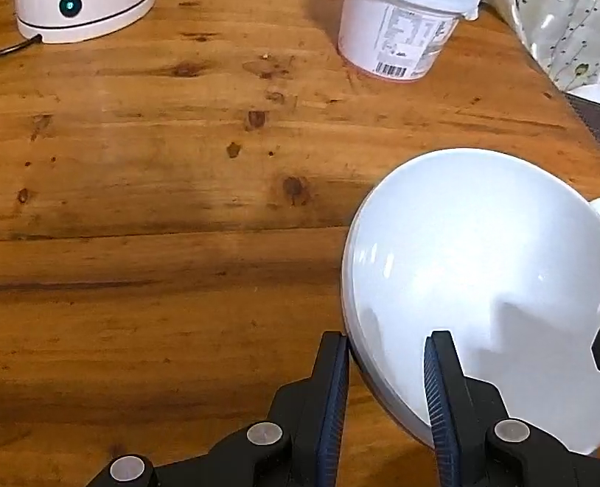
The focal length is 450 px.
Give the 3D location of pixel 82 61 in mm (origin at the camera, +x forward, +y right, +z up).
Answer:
(322, -185, 144)

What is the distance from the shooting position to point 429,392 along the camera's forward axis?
0.101 meters

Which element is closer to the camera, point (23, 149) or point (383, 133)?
point (23, 149)

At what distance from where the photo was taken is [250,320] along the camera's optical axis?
22.7 cm

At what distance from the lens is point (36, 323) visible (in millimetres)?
205

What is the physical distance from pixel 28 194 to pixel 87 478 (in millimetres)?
168

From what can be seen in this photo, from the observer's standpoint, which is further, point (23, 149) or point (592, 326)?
point (23, 149)

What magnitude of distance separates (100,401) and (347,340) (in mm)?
139

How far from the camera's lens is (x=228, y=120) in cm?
30.5

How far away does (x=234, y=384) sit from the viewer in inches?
8.15

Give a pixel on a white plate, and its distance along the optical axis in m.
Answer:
(480,281), 0.160 m

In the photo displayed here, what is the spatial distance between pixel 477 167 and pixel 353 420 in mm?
130

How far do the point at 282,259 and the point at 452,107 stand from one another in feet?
0.713

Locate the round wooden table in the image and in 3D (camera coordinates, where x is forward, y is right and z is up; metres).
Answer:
(89, 193), at (0.253, -0.129, 0.029)

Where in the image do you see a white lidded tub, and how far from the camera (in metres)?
(402, 13), 0.304 metres

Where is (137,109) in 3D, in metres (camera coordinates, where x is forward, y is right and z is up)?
(0.298, -0.118, 0.092)

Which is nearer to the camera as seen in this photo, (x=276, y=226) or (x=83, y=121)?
(x=276, y=226)

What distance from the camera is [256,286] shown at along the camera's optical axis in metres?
0.238

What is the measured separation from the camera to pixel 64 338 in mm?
203

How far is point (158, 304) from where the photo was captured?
223mm
